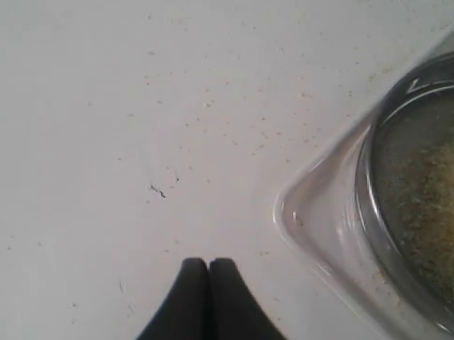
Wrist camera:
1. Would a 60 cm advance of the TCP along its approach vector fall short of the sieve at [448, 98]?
No
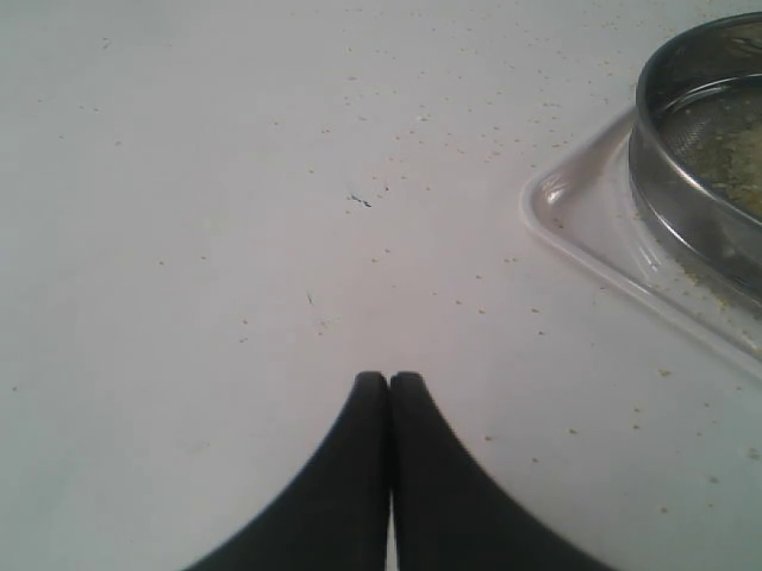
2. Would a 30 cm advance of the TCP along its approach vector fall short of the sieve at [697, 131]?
No
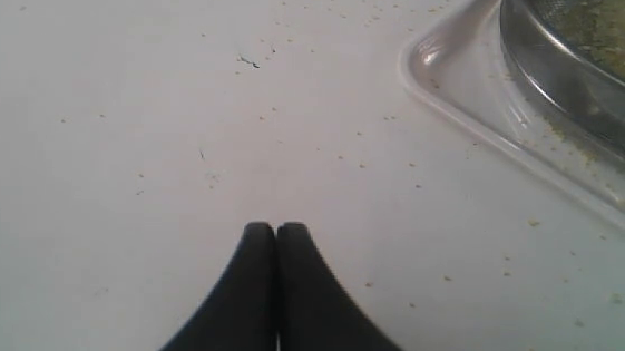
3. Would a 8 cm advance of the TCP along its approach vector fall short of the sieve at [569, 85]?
Yes
